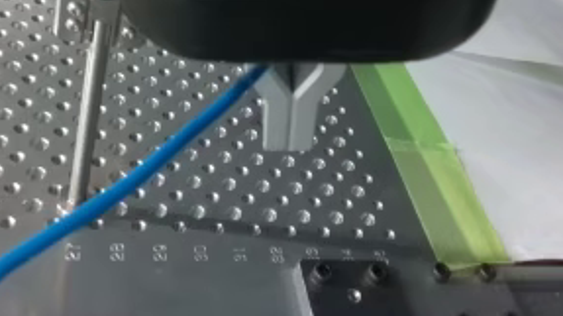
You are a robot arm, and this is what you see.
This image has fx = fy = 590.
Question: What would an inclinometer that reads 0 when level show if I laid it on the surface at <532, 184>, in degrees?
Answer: 2

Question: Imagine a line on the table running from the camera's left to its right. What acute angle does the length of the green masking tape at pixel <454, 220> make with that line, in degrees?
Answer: 78

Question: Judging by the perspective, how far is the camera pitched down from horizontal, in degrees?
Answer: 43

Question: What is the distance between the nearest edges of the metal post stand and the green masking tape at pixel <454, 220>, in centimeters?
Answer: 19.3

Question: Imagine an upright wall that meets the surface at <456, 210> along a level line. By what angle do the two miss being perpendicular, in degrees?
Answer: 0

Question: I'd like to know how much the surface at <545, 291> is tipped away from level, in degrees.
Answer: 4

